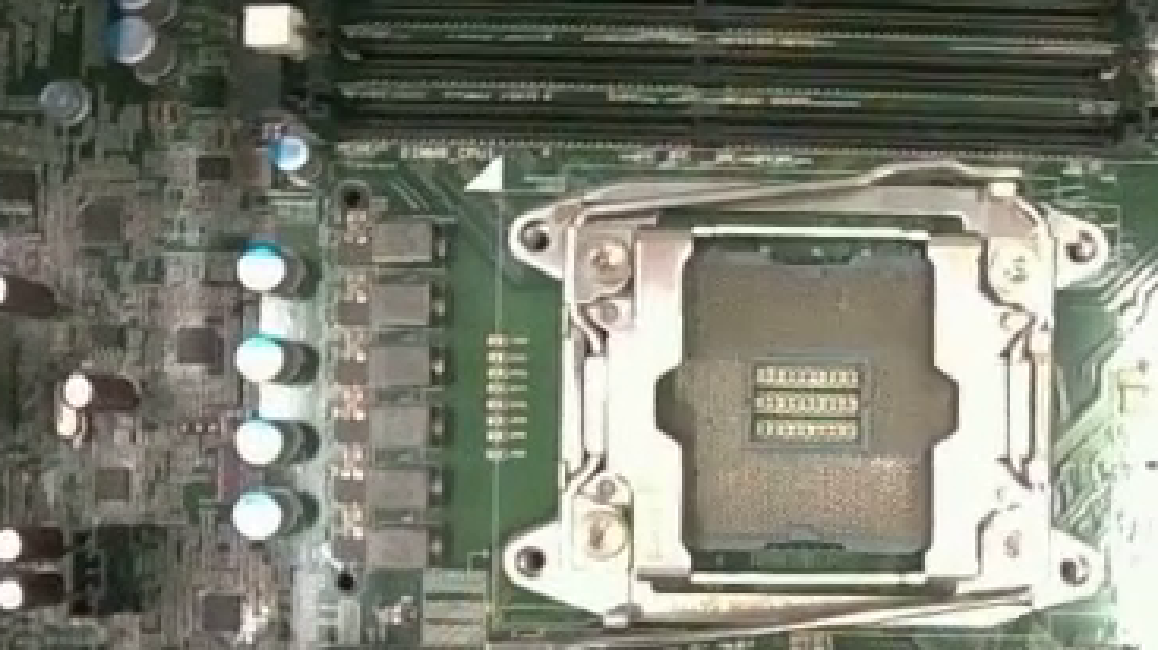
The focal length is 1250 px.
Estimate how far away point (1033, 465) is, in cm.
21.3
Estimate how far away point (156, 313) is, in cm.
21.4
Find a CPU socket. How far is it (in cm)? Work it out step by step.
Position in the image: (812, 364)
Opposite edges: (563, 394), (1052, 394)
Size in the image = 1052 − 563 = 489 px
True size ≈ 8.3 cm
Depth = focal length × true size / size in the image = 1250 × 8.3 / 489 = 21.2 cm
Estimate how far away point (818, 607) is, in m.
0.21
